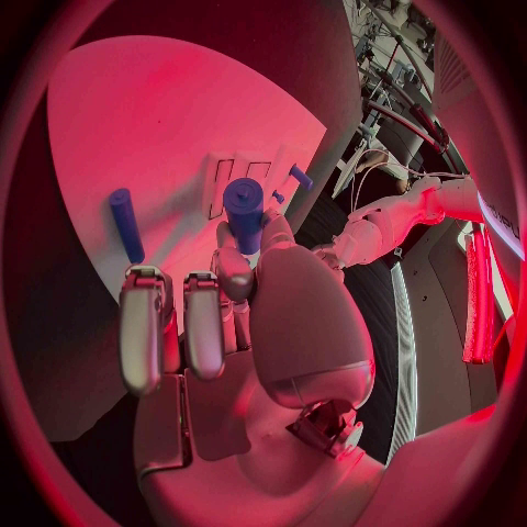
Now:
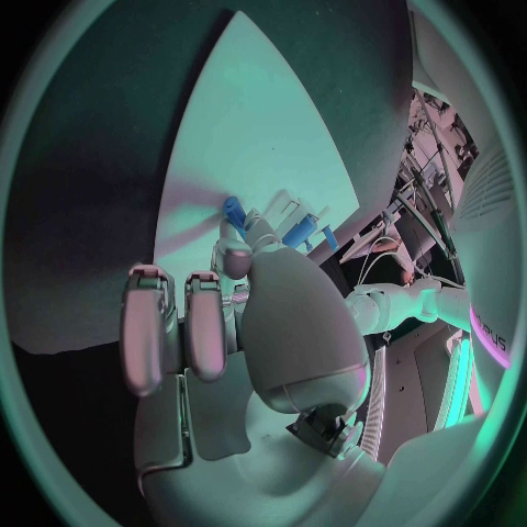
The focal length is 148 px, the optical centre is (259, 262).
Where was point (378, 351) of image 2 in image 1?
[393, 269]
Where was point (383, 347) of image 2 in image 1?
[397, 263]
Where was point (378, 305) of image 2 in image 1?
[377, 225]
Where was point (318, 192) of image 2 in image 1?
[259, 133]
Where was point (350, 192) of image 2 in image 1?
[306, 116]
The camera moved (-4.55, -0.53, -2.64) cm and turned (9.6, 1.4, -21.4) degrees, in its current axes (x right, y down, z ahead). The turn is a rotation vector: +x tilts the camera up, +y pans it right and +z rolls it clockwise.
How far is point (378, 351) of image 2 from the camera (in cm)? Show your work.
Same point in image 1: (393, 269)
Lens distortion: too large to triangulate
Estimated depth ≈ 229.6 cm
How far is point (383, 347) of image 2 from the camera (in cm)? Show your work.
Same point in image 1: (397, 263)
Lens distortion: too large to triangulate
Estimated depth ≈ 227.3 cm
